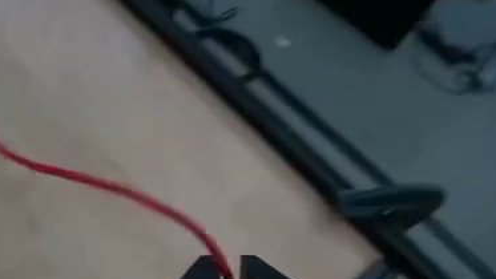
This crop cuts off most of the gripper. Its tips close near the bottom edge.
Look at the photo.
Along the tool axis, the slack wave at [43, 168] sits beyond the tool tip by 21.4 cm.
I need to move sideways to line up with the slack wave at [43, 168], and the move is 12.0 cm to the left.
